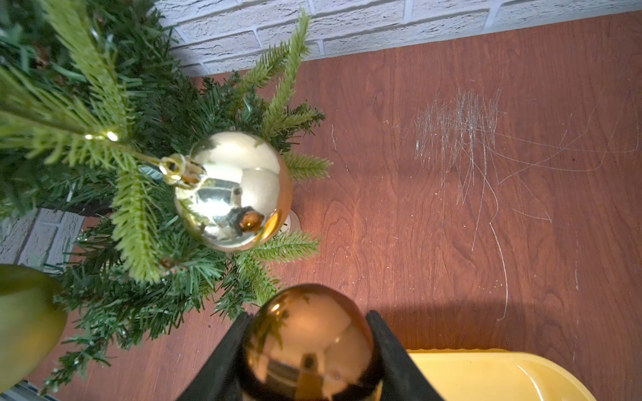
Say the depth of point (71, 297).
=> 4.6 in
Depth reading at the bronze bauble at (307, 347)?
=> 2.5 in
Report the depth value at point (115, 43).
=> 4.2 in
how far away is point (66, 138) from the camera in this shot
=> 3.2 in
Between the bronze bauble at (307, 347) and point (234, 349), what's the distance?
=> 0.9 in
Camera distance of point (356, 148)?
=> 15.6 in
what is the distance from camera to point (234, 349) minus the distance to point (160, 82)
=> -2.7 in
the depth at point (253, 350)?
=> 2.6 in
